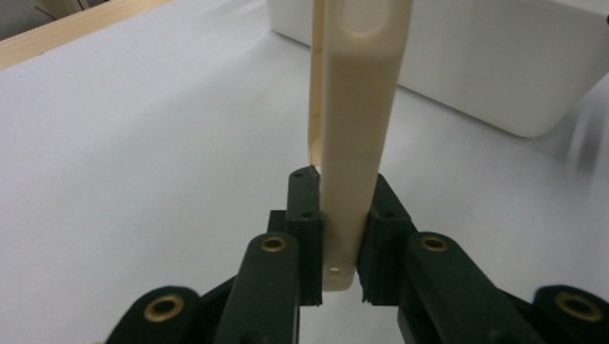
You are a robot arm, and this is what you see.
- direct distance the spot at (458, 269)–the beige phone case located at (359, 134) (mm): 33
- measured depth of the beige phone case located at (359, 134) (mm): 65
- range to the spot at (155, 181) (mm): 210
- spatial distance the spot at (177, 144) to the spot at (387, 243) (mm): 193
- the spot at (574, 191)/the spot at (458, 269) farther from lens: spot at (574, 191)
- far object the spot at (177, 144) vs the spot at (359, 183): spot at (177, 144)
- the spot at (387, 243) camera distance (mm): 78
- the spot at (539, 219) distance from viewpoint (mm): 202
